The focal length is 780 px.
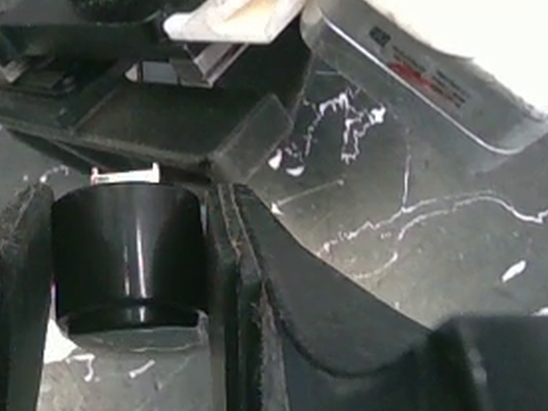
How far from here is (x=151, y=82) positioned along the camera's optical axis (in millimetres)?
183

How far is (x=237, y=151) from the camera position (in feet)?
0.504

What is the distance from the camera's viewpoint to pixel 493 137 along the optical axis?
4.79 inches

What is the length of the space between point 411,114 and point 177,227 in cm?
4.3

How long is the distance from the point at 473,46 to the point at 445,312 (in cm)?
19.8

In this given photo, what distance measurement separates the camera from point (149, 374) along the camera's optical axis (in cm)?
29.1

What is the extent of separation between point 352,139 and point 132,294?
184 mm

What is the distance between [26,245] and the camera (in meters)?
0.114

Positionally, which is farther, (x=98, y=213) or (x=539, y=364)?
(x=98, y=213)

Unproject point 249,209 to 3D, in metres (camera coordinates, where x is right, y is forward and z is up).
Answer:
(-0.004, 0.127, 0.000)

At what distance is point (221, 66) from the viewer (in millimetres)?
154

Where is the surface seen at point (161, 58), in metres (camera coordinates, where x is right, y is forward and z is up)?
(-0.023, 0.159, 0.030)

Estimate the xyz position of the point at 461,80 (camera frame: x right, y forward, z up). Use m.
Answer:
(0.027, 0.115, 0.018)

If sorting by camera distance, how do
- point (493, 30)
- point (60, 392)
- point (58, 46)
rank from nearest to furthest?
point (493, 30) → point (58, 46) → point (60, 392)

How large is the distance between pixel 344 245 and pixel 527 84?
7.37 inches

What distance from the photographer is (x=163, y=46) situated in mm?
154

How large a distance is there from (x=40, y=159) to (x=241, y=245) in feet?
0.672

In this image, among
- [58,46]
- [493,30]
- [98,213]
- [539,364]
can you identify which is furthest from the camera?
[58,46]

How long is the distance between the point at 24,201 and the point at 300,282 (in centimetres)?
5.4

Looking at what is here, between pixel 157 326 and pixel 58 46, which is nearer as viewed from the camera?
pixel 157 326

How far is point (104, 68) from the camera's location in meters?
0.186

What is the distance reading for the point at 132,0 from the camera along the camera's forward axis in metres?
0.164

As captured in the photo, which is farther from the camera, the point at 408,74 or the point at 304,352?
the point at 408,74
